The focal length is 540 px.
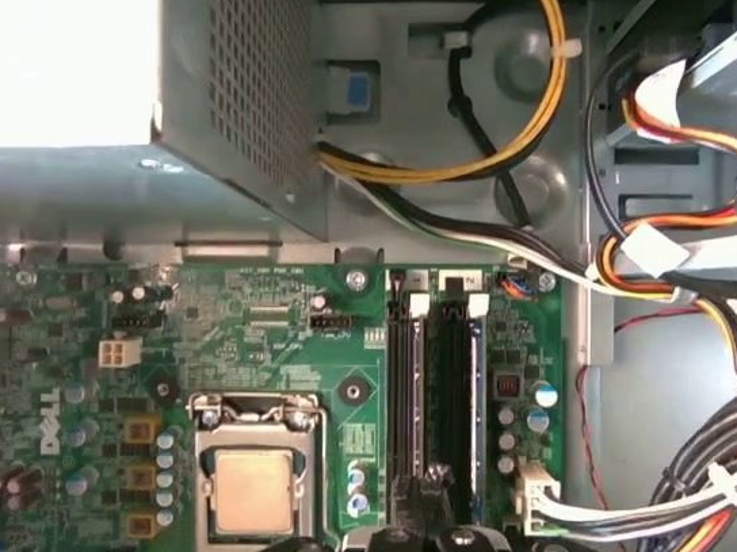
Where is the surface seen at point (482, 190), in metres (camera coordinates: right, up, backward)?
(0.046, 0.035, -0.216)

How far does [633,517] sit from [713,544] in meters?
0.02

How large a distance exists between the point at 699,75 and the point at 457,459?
139 millimetres

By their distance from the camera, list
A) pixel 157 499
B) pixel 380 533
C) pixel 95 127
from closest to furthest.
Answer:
pixel 95 127
pixel 380 533
pixel 157 499

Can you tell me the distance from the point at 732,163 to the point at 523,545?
0.18 meters

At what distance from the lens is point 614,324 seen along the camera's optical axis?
20.7cm

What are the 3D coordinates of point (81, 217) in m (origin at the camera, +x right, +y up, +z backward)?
(-0.077, 0.016, -0.146)

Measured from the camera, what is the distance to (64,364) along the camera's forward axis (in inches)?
8.45

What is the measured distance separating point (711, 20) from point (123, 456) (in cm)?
24.3

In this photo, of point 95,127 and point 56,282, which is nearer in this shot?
point 95,127

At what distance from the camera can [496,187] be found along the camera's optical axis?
21.7cm

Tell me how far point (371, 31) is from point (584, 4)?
0.09m

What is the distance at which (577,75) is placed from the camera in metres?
0.21

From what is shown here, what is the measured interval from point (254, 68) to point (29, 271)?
157mm

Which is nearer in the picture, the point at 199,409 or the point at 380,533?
the point at 380,533

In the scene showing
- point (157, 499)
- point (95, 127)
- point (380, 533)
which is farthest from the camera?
point (157, 499)

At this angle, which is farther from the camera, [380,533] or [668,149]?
[668,149]

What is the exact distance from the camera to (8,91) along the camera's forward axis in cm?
6.9

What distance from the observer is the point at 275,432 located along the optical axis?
0.20 m

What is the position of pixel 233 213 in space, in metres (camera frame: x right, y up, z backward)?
(-0.033, 0.015, -0.133)

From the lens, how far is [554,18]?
0.15 meters

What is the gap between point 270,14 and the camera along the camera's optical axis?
5.07 inches

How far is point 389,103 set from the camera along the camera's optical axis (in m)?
0.22
